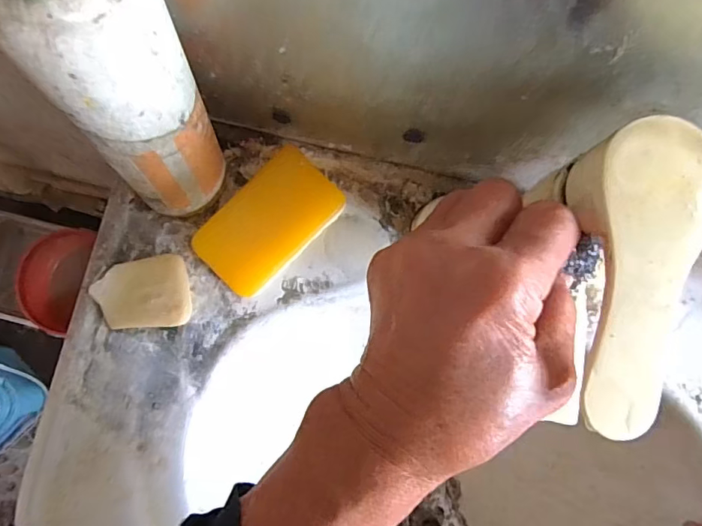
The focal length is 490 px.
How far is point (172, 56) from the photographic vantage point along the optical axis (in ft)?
0.683

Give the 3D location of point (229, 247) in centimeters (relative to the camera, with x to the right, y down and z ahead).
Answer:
(-8.6, -1.1, 33.5)

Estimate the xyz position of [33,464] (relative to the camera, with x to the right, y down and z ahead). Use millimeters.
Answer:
(-213, 135, 312)

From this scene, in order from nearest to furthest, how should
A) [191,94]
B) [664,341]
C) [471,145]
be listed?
[664,341]
[191,94]
[471,145]

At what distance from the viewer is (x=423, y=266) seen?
0.667 ft

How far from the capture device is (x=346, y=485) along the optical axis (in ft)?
0.655

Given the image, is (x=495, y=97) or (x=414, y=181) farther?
(x=414, y=181)

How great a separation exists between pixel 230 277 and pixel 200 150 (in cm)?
9.7

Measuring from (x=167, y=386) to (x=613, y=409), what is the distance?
0.881ft

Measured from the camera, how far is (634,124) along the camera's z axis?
217mm

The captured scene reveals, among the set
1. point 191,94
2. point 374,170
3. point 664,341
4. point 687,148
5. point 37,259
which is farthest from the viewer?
point 37,259

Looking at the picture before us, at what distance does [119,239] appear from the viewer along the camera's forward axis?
1.112 ft

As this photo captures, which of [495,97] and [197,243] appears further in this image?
[197,243]

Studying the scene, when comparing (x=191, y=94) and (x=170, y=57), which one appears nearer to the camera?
(x=170, y=57)

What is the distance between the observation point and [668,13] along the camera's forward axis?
24.1cm

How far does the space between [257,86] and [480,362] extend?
0.673 ft

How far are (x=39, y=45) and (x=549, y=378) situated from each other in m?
0.222

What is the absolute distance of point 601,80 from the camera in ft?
0.736

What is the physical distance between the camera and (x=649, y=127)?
21.6cm

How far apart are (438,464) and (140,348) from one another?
22.6 centimetres

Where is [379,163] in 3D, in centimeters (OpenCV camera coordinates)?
(1.9, -7.2, 36.0)

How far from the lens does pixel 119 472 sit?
0.318m

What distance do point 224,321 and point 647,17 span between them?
0.295 metres
